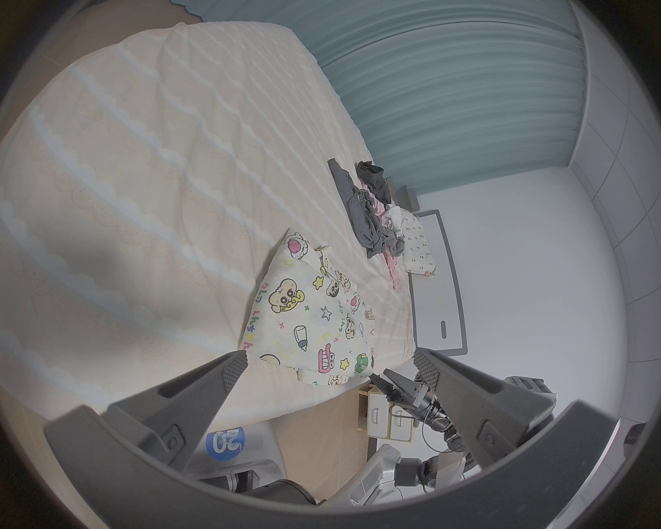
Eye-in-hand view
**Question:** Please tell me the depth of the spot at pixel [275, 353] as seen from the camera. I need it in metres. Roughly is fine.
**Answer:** The spot at pixel [275, 353] sits about 0.19 m away.

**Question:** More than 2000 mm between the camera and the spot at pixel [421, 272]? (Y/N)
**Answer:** N

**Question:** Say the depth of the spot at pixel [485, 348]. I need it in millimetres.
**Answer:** The spot at pixel [485, 348] sits about 1068 mm away.

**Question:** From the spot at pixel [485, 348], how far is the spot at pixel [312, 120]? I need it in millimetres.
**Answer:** Approximately 1825 mm.

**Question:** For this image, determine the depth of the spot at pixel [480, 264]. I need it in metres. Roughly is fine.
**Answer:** 1.33 m, roughly.

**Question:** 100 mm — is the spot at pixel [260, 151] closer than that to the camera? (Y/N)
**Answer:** N

